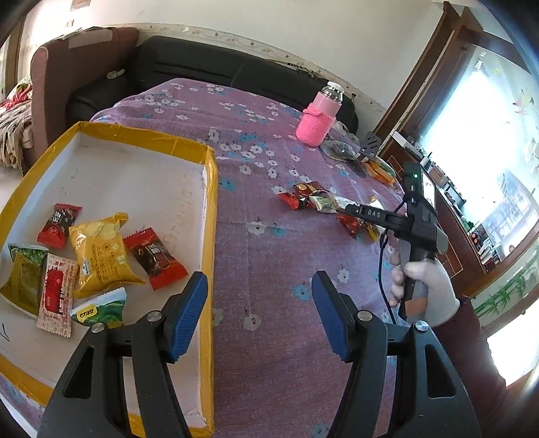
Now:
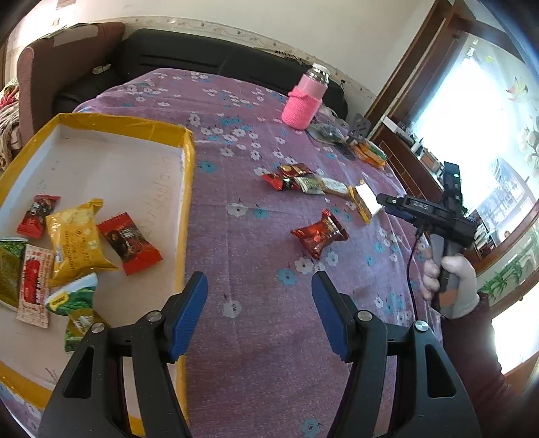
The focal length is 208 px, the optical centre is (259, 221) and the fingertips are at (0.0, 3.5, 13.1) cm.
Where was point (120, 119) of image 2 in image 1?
[141, 132]
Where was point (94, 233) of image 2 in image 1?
[122, 248]
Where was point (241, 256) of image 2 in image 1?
[260, 273]
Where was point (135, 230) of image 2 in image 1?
[161, 246]
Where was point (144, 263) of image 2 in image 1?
[170, 278]
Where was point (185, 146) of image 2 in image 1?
[207, 163]
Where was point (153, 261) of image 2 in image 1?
[178, 276]
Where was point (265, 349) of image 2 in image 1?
[281, 360]
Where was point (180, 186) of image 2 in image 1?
[203, 203]
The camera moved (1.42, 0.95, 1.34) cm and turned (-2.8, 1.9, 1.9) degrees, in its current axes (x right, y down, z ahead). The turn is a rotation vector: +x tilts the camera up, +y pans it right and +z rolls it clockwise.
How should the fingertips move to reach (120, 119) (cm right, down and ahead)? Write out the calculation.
Match in image 1: (141, 132)
Lens distortion: too large to triangulate
Estimated depth ~ 20.3 cm
Right of the camera ~ -18.4 cm
Down from the camera ~ -13.5 cm
From the fingertips = (right, down, depth) - fingertips = (-18.4, -13.5, 20.3) - (0.0, 3.5, 13.1) = (-18.4, -17.0, 7.2) cm
Would the fingertips close on that exact spot? no
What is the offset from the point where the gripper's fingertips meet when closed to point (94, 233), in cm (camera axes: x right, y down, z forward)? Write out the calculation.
Match in image 1: (122, 248)
Lens distortion: too large to triangulate
Estimated depth ~ 12.4 cm
Right of the camera ~ -12.9 cm
Down from the camera ~ 1.0 cm
From the fingertips = (right, down, depth) - fingertips = (-12.9, 1.0, 12.4) - (0.0, 3.5, 13.1) = (-12.9, -2.5, -0.7) cm
Would the fingertips close on that exact spot? no
